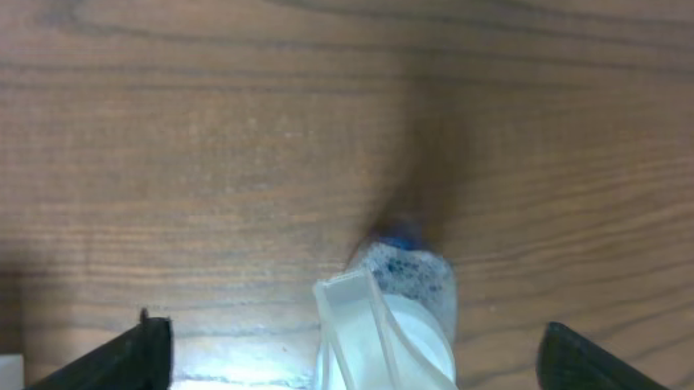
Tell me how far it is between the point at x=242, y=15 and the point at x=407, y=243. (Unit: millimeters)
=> Straight line: 171 millimeters.
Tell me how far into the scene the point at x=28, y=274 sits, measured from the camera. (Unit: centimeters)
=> I'd say 26.3 centimeters.
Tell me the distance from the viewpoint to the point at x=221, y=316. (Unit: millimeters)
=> The point at x=221, y=316 sits about 257 millimeters away.
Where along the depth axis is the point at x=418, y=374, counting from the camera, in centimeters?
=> 8.9 centimeters from the camera.
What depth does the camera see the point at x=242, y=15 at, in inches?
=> 10.3 inches, roughly.
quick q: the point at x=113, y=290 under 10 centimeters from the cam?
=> No
